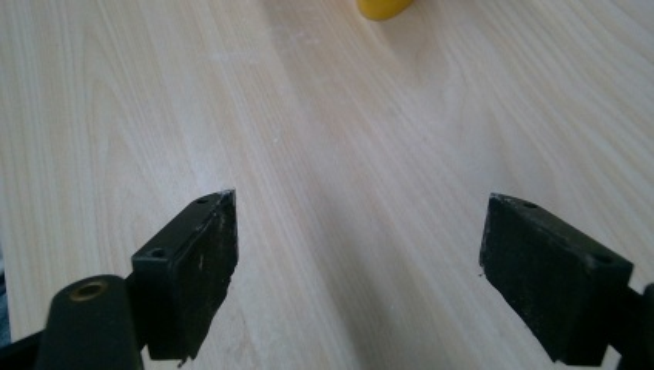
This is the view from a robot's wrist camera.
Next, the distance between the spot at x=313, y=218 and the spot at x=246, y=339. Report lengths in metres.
0.063 m

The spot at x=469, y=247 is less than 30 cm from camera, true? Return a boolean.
true

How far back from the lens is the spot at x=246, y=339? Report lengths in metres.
0.149 m

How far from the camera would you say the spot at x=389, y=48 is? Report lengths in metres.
0.189 m

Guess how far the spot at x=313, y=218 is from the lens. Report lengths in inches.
6.4 in

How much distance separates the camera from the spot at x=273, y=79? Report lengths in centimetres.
19.0 cm

